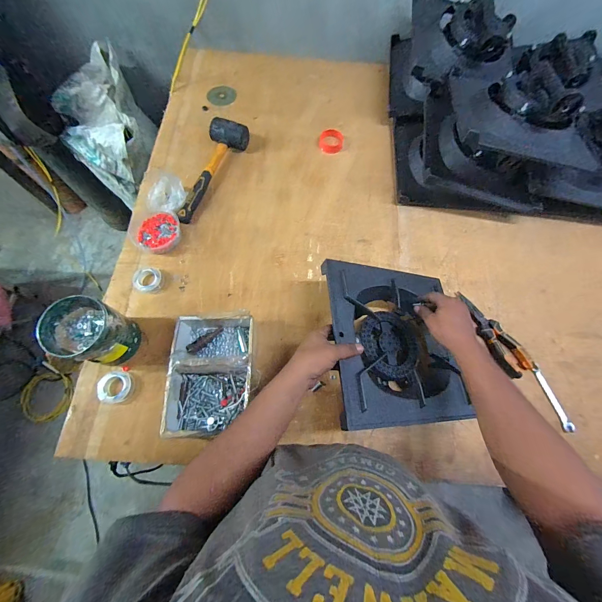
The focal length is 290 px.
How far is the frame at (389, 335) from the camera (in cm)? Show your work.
Edges: (384, 268), (405, 426)
Actual size across the line of sight ≈ 30.0 cm
Size in pixels = √((405 - 384)² + (426 - 268)²) = 159 px
Distance from the camera = focal length · actual size / size in pixels = 290 · 30.0 / 159 = 54.7 cm
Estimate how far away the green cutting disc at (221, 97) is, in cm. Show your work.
Edges: (206, 95), (236, 95)
Actual size across the line of sight ≈ 9.6 cm
Size in pixels = 236 - 206 = 30 px
Distance from the camera = focal length · actual size / size in pixels = 290 · 9.6 / 30 = 92.8 cm
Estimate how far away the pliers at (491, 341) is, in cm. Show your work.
Edges: (457, 292), (522, 374)
Actual size across the line of sight ≈ 23.1 cm
Size in pixels = √((522 - 457)² + (374 - 292)²) = 105 px
Distance from the camera = focal length · actual size / size in pixels = 290 · 23.1 / 105 = 63.8 cm
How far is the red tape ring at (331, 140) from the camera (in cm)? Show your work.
Edges: (318, 141), (343, 141)
Actual size across the line of sight ≈ 7.4 cm
Size in pixels = 343 - 318 = 25 px
Distance from the camera = focal length · actual size / size in pixels = 290 · 7.4 / 25 = 85.8 cm
